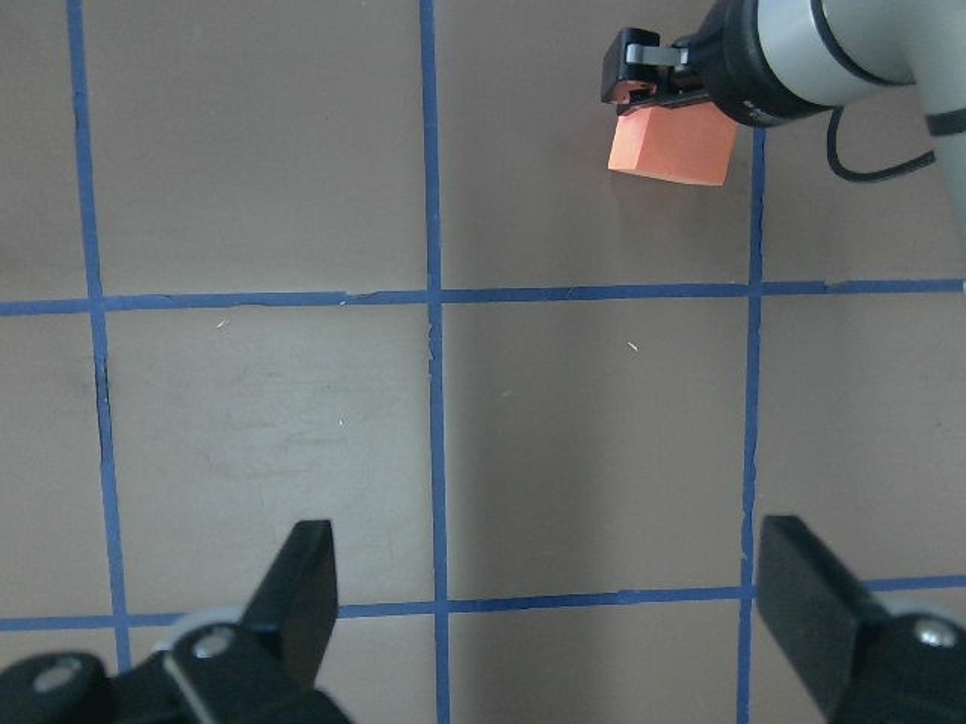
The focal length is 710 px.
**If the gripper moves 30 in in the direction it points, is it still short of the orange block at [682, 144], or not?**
nope

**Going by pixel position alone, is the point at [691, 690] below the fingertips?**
Yep.

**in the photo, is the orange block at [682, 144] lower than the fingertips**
Nope.

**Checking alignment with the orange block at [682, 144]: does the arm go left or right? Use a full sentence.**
Relative to the end effector, the orange block at [682, 144] falls on the right.

